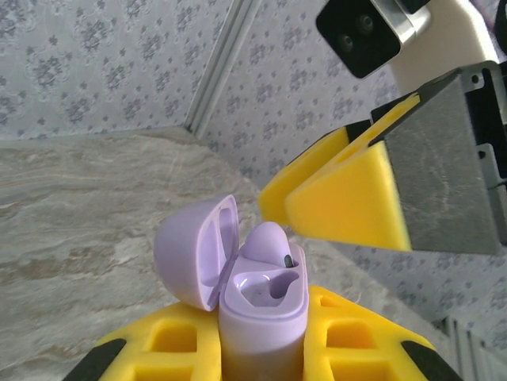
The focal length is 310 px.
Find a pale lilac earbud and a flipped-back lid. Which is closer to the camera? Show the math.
Pale lilac earbud: pixel (266, 244), depth ~ 8.7 cm
Flipped-back lid: pixel (198, 240), depth ~ 6.5 cm
Depths: 6.5 < 8.7
Closer: flipped-back lid
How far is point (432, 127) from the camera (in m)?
0.10
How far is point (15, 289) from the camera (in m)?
0.29
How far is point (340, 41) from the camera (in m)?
0.16
